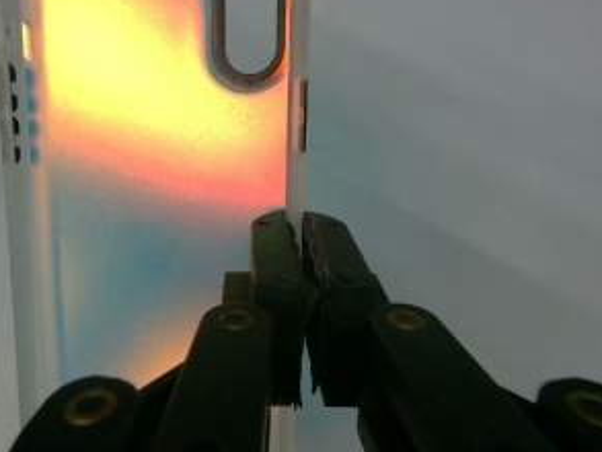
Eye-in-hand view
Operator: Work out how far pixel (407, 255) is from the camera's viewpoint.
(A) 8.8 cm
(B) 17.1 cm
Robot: B
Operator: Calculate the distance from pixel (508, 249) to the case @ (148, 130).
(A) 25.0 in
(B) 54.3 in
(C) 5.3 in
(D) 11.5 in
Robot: C
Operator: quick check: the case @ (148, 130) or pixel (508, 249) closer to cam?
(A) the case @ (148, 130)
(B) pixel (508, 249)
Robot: A
